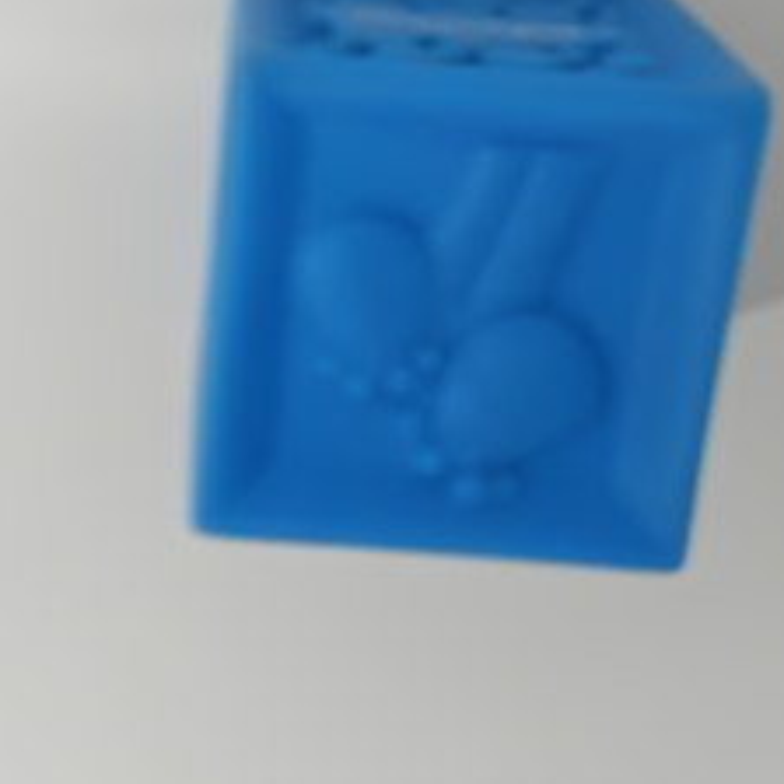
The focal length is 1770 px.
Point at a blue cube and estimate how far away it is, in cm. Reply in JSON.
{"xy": [488, 169], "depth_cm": 18.3}
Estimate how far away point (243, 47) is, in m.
0.186
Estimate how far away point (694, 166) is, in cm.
18.1
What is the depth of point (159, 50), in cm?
23.0
